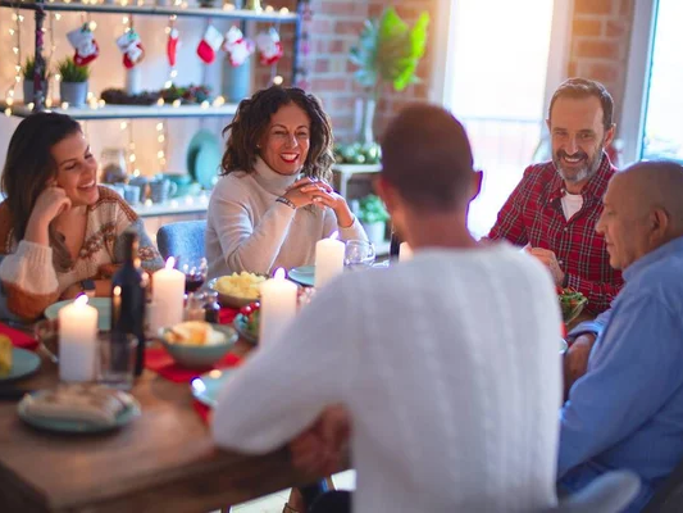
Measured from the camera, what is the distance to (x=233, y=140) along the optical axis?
299 cm

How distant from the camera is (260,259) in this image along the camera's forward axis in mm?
2739

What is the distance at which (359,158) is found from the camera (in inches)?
187

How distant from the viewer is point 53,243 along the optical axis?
94.8 inches

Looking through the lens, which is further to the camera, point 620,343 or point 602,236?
point 602,236

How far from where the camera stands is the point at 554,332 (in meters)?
1.39

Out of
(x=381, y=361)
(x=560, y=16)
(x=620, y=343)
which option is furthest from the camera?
(x=560, y=16)

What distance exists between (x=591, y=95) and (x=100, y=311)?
156cm

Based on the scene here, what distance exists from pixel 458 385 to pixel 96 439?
2.01 feet

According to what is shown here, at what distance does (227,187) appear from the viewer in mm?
2898

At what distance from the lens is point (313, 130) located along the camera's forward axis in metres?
3.02

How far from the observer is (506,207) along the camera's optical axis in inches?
121

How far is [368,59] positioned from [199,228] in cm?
197

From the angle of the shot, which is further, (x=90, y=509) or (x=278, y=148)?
(x=278, y=148)

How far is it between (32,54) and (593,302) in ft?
8.61

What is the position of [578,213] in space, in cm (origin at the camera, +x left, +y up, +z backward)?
(-67, 12, -286)

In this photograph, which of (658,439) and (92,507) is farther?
(658,439)

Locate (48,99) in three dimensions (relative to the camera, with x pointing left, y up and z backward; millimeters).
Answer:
(1192, 637, -4089)

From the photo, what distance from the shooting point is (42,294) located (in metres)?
2.16

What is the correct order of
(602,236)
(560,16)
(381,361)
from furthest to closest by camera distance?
(560,16) > (602,236) > (381,361)

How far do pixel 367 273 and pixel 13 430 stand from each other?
667 millimetres

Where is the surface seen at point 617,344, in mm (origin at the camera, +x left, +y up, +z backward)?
(-497, -158, -1830)

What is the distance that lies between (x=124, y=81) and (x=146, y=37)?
0.26m
